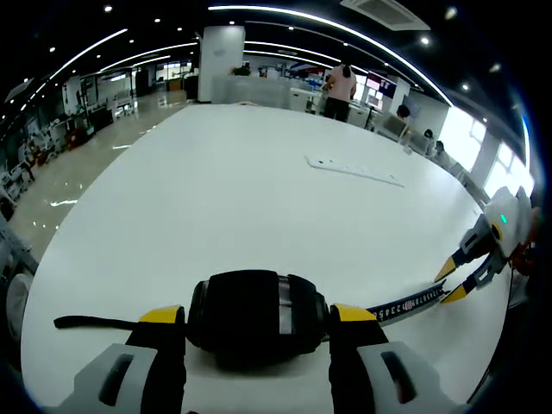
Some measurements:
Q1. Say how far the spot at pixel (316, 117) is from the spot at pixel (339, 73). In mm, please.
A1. About 2246 mm.

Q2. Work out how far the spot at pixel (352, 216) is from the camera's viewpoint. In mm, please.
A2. About 263 mm.

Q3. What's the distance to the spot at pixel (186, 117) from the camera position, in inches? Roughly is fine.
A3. About 21 in.

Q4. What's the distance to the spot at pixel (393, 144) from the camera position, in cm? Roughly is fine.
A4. About 80 cm.

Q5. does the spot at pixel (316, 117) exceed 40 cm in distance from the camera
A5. Yes.

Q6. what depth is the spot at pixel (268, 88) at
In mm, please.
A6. About 812 mm.

